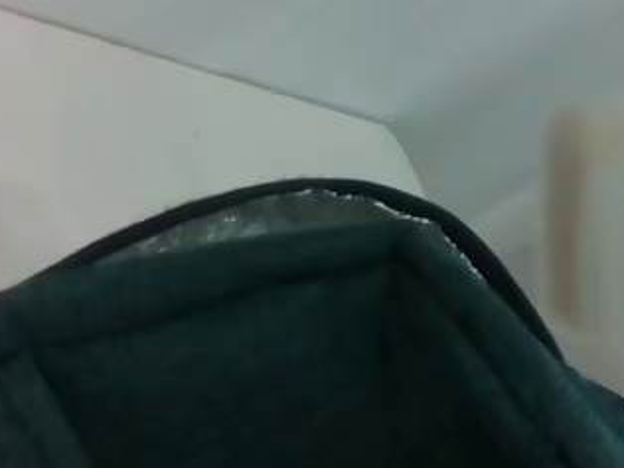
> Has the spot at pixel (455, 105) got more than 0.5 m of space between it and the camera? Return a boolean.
true
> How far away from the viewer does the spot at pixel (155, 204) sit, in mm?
That's 586 mm.
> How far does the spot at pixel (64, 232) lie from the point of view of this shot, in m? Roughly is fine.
Somewhere near 0.51 m.
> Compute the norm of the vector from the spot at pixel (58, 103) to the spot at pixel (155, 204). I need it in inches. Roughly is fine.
Around 3 in.
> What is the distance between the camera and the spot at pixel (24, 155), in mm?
Estimated at 513 mm.
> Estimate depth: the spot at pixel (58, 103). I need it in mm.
The camera is 554 mm from the spot at pixel (58, 103).
